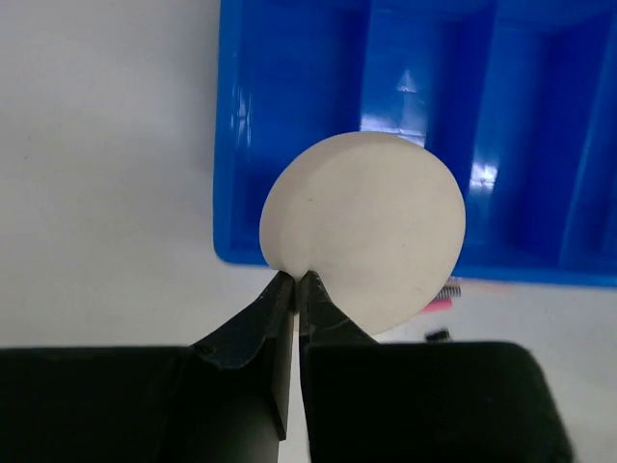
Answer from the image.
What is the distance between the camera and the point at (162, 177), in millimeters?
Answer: Somewhere near 314 millimeters.
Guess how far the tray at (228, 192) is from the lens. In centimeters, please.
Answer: The camera is 23.7 centimeters from the tray at (228, 192).
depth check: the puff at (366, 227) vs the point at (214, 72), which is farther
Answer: My answer is the point at (214, 72).
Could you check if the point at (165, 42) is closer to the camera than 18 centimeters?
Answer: no
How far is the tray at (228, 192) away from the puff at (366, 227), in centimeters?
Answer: Looks like 12.1 centimeters.
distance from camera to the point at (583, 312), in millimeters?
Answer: Somewhere near 360 millimeters.
